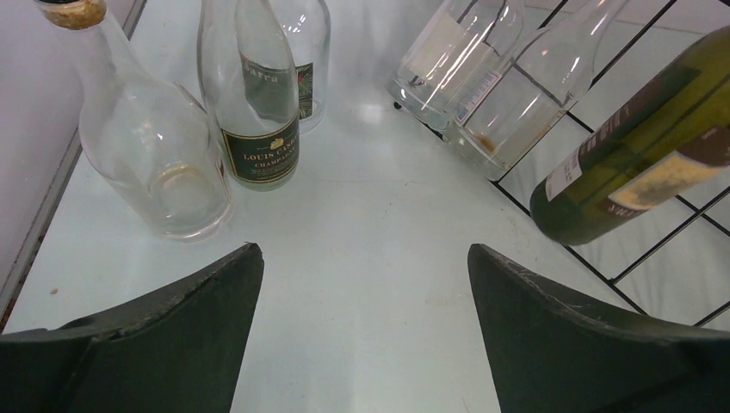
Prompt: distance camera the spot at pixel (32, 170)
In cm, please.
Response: 39.5

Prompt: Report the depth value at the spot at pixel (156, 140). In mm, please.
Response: 268

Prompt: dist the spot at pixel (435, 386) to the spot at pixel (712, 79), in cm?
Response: 31.5

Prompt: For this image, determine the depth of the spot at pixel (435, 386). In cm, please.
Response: 35.2

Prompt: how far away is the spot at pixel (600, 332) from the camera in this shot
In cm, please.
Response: 6.5

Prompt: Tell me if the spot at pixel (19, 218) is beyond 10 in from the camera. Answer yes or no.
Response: yes

